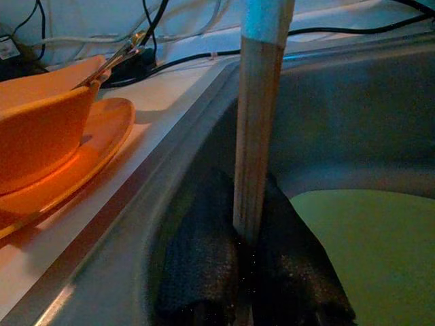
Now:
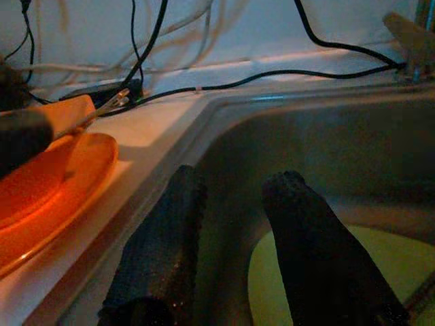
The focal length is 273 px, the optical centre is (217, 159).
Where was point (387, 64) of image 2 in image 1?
[422, 14]
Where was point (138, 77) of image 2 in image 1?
[151, 46]
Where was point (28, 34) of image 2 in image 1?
[37, 5]
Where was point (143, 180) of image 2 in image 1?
[161, 140]
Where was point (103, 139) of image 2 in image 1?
[119, 103]
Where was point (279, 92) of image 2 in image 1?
[301, 51]
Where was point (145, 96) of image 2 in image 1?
[158, 65]
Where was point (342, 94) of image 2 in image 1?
[371, 48]
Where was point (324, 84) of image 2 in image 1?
[350, 41]
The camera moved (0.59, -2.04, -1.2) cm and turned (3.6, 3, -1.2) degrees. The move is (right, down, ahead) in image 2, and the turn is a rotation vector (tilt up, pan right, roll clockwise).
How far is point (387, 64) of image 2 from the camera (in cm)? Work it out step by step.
In image 1: (422, 14)
Lens distortion: small
Corrected for the turn = (422, 14) rotated by (-3.6, -3, 1.2) degrees = (398, 44)
Parallax in y = 44 − 64 = -20 px
Pixels from centre = 44 − 159 = -115 px
Depth = (focal length × move down − pixels from centre × move ahead) / parallax = (273 × (-2.04) − (-115) × (-1.2)) / (-20) = (-556.92 − 138) / (-20) = -694.92 / (-20) = 34.7 cm
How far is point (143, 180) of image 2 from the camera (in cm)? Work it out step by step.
In image 1: (161, 140)
Lens distortion: small
Corrected for the turn = (161, 140) rotated by (-3.6, -3, 1.2) degrees = (146, 156)
Parallax in y = 156 − 180 = -24 px
Pixels from centre = 156 − 159 = -3 px
Depth = (focal length × move down − pixels from centre × move ahead) / parallax = (273 × (-2.04) − (-3) × (-1.2)) / (-24) = (-556.92 − 3.6) / (-24) = -560.52 / (-24) = 23.4 cm
